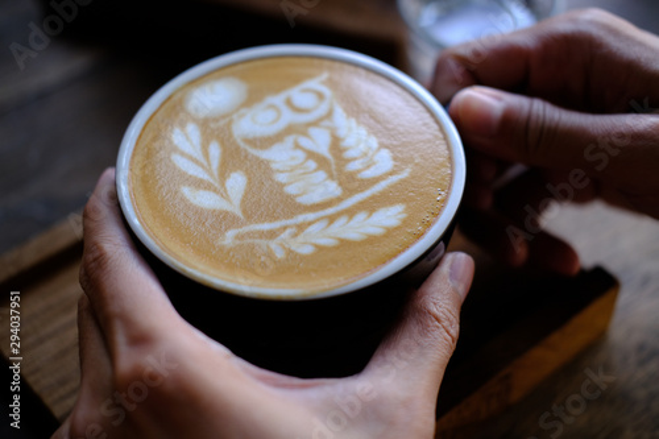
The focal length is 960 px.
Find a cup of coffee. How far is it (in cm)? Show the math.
Position in the image: (293, 201)
Edges: (119, 161), (448, 235)
Apparent span = sqrt((448 - 119)^2 + (235 - 161)^2) = 337 px
Real span: about 10.0 cm
Depth = focal length * real span / apparent span = 960 * 10.0 / 337 = 28.5 cm
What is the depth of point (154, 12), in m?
0.414
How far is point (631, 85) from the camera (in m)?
0.329
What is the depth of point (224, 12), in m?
0.403
